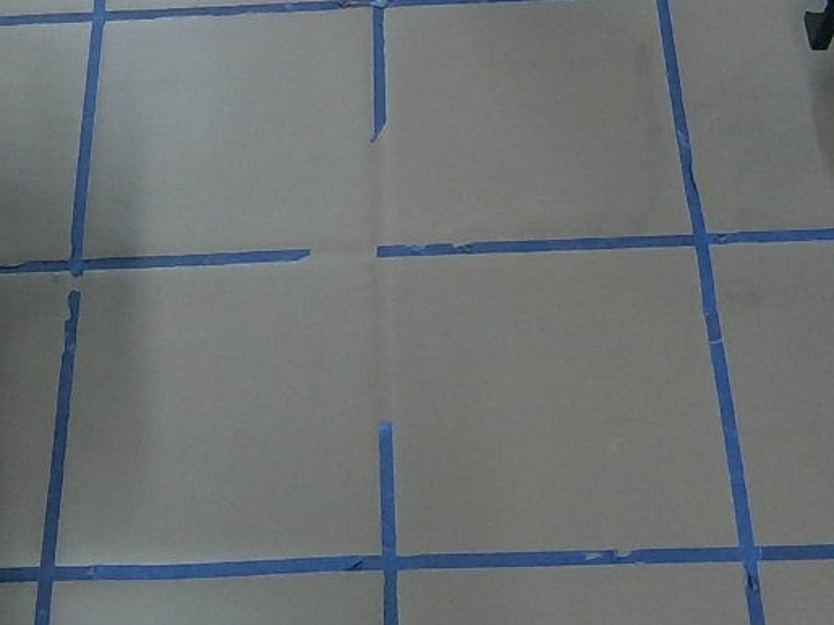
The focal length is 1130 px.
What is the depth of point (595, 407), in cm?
82.6
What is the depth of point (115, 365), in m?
0.860
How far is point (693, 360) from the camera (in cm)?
83.3
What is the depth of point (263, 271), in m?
0.877
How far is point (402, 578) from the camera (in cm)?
77.8
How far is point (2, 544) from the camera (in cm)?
80.4
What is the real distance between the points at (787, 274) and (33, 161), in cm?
60.8
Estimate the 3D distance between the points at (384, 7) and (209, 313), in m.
0.315
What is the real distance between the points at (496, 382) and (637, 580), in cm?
16.8
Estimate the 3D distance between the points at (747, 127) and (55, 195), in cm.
56.2
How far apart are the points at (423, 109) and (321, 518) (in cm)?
34.7
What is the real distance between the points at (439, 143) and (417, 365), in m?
0.193
